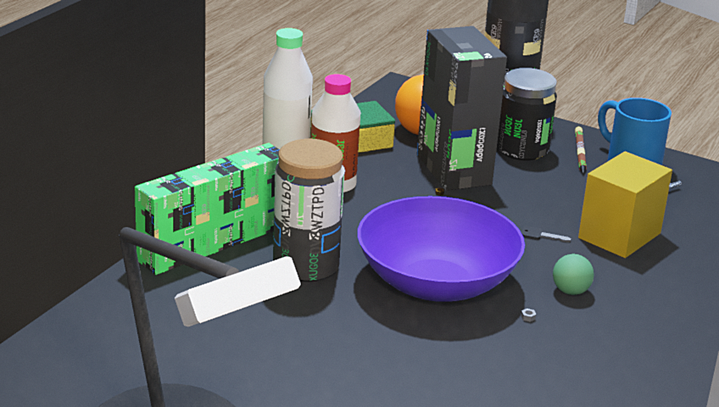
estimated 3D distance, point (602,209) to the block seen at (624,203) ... 0.1 ft
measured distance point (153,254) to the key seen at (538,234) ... 1.4 ft
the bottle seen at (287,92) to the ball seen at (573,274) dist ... 1.3 ft
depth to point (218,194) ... 4.9 ft
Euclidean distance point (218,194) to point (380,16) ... 8.9 ft
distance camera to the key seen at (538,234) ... 5.2 ft
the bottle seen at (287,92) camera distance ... 5.3 ft
